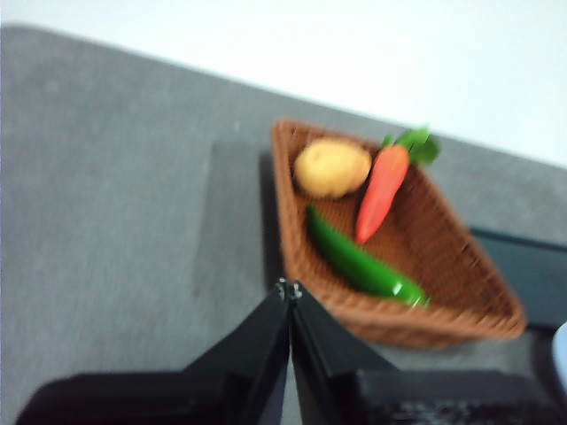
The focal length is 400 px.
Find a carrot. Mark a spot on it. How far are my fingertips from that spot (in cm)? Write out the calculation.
Where the fingertips would meet: at (289, 294), depth ≈ 13.3 cm
Carrot: at (392, 159), depth ≈ 47.8 cm
Ahead = object depth − fingertip depth = 47.8 − 13.3 = 34.5 cm
Right of the fingertips ≈ 12.2 cm
Down from the fingertips ≈ -9.0 cm
Straight-line distance = √(ahead² + right² + down²) = √(34.5² + 12.2² + (-9.0)²) = 37.7 cm
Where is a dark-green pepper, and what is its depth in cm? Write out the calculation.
Pixel: (367, 274)
Edges: (348, 280), (368, 254)
Apparent size = √((368 − 348)² + (280 − 254)²) = 33 px
Actual size ≈ 2.9 cm
Depth = focal length × actual size ÷ apparent size = 400 × 2.9 ÷ 33 = 35.2 cm
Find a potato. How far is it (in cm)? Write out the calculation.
Pixel: (331, 167)
Edges: (294, 165), (369, 169)
Apparent size = √((369 − 294)² + (169 − 165)²) = 75 px
Actual size ≈ 8.9 cm
Depth = focal length × actual size ÷ apparent size = 400 × 8.9 ÷ 75 = 47.5 cm
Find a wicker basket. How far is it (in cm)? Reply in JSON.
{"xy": [422, 238], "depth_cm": 43.2}
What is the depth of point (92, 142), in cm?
44.0
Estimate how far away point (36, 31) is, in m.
0.664
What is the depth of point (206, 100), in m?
0.639
